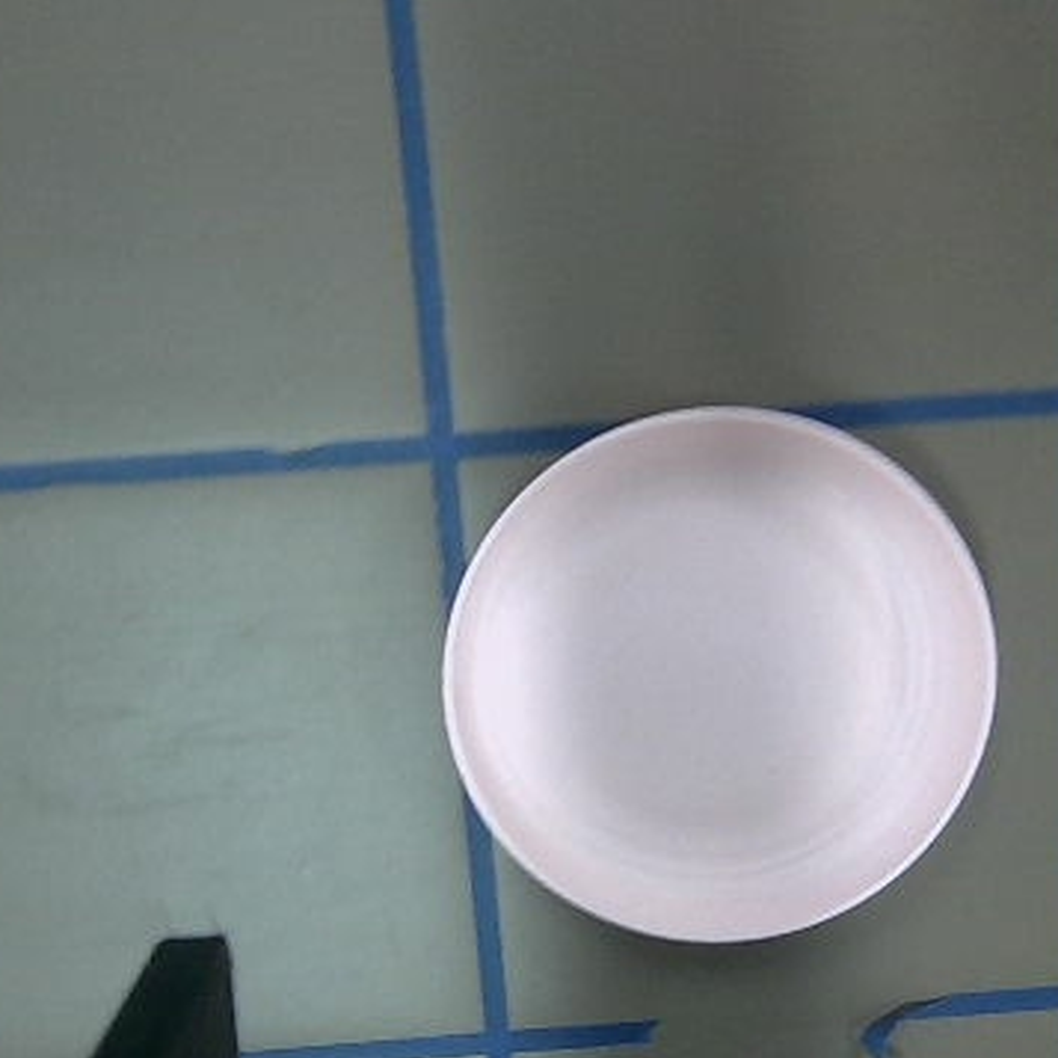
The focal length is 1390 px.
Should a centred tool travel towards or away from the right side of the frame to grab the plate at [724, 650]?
towards

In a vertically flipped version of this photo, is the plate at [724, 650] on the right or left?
right

